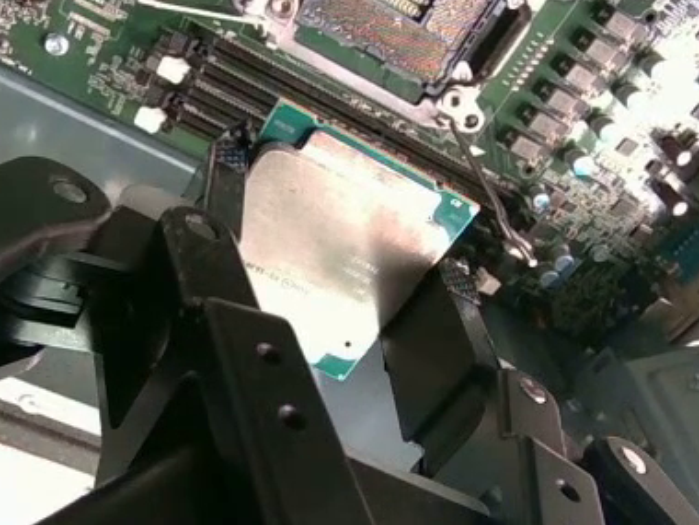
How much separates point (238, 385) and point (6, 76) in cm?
21.9

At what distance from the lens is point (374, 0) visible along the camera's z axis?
24.9 centimetres

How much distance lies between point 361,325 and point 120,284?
6.2 cm

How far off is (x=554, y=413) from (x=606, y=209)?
0.654 ft

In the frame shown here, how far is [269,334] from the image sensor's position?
0.090 metres

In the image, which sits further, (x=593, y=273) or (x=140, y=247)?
(x=593, y=273)

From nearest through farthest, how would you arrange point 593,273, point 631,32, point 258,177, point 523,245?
point 258,177
point 631,32
point 523,245
point 593,273

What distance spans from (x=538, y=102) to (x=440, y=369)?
167 millimetres

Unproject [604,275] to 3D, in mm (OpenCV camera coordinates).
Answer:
(108, 6, 321)

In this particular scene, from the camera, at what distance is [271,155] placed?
14.6cm

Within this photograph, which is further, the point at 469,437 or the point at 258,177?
the point at 258,177

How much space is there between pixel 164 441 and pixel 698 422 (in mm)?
218

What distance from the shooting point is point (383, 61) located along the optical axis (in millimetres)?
260

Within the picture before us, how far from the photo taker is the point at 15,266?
0.289 ft

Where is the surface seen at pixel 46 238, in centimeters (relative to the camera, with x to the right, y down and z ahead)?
(-4.0, -0.3, 9.2)

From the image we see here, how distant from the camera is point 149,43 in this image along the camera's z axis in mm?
254

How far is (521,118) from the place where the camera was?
278 mm

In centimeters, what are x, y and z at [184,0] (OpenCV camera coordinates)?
(-5.7, -9.0, 24.7)

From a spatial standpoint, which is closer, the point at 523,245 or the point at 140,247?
the point at 140,247

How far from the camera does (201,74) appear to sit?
0.254 meters

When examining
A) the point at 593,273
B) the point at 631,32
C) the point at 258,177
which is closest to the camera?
the point at 258,177

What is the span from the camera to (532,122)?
27.4 cm

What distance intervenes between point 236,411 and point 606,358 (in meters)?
0.247
